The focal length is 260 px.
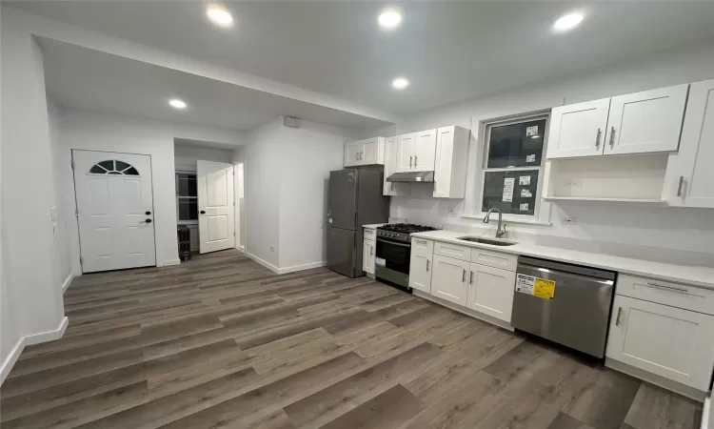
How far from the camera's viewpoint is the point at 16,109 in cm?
209

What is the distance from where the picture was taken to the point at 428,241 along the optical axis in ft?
11.3

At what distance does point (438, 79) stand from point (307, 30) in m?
1.64

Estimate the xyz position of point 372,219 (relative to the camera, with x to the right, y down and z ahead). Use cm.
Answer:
(27, 9, 448)

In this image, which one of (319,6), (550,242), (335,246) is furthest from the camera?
(335,246)

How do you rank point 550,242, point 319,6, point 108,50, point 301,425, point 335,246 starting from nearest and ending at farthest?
1. point 301,425
2. point 319,6
3. point 108,50
4. point 550,242
5. point 335,246

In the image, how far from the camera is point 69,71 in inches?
107

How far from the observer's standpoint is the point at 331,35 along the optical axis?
225 centimetres

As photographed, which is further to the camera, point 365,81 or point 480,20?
point 365,81

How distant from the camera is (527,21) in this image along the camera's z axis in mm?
2010

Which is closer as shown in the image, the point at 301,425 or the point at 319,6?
the point at 301,425

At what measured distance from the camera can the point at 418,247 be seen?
3.57m

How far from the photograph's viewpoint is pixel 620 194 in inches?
101

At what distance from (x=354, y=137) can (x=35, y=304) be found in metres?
4.60

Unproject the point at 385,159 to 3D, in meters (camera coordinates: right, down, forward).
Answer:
(0.47, -0.92, 4.43)

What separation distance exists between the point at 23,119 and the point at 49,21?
822mm

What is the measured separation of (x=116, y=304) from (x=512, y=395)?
4207mm

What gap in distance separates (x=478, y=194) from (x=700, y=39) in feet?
7.30

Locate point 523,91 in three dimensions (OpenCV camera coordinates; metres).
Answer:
(2.02, -1.50, 3.19)

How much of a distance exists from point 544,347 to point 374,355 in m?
1.66

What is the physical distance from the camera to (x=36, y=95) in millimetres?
2174

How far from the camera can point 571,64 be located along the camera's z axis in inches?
103

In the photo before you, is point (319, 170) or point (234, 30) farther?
point (319, 170)
